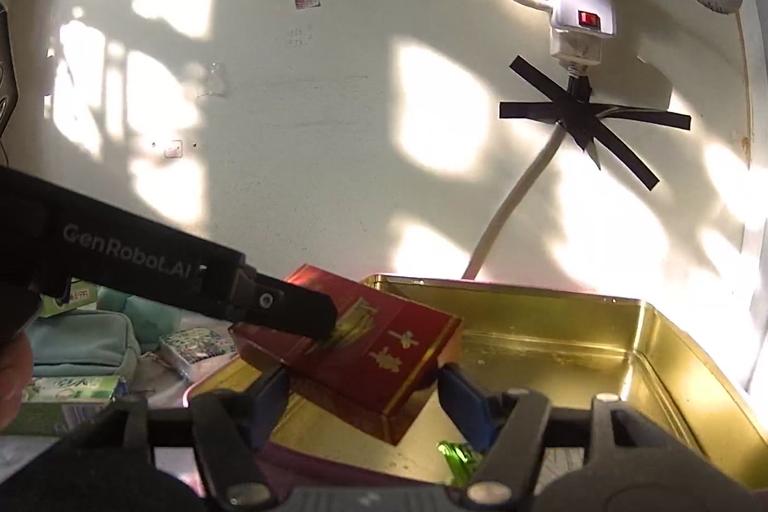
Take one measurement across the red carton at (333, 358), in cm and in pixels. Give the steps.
Real size ≈ 4.8 cm
Opposite edges: (310, 400), (374, 289)
Size in the image = √((374 − 310)² + (400 − 289)²) = 128 px
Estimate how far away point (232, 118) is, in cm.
47.4
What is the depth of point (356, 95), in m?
0.433
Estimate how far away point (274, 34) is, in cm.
43.3
